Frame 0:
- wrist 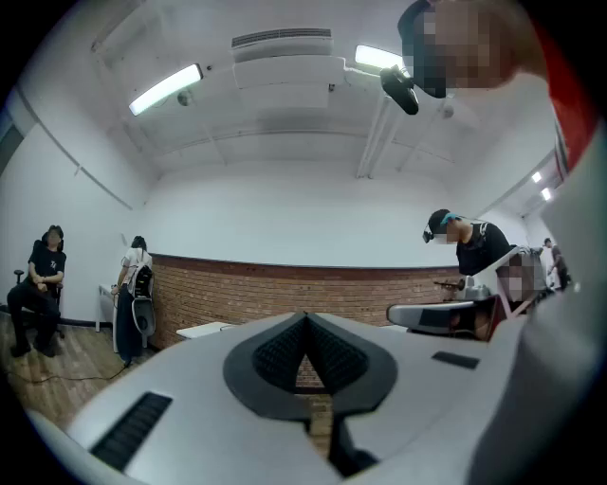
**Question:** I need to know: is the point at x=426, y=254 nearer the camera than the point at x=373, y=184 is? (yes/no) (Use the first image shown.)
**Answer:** yes

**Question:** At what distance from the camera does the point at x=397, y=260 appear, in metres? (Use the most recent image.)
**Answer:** approximately 1.61 metres

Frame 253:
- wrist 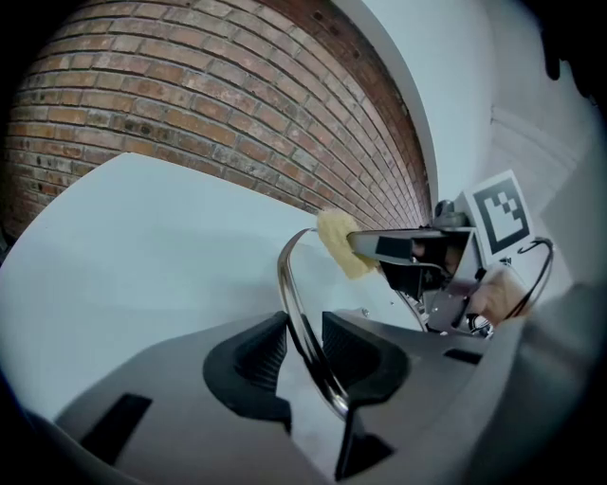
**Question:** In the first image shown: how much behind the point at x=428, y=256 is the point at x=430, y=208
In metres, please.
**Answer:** approximately 0.30 metres

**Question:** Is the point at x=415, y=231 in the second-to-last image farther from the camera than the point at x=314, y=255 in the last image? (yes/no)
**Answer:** yes

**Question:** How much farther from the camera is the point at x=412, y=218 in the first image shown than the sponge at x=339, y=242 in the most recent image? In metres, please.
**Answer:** 1.67 metres

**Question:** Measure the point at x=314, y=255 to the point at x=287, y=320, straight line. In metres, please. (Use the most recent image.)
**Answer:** approximately 0.21 metres

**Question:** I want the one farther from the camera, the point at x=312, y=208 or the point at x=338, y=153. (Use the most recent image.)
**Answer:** the point at x=312, y=208

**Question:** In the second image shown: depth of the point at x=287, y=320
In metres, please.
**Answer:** approximately 0.10 metres

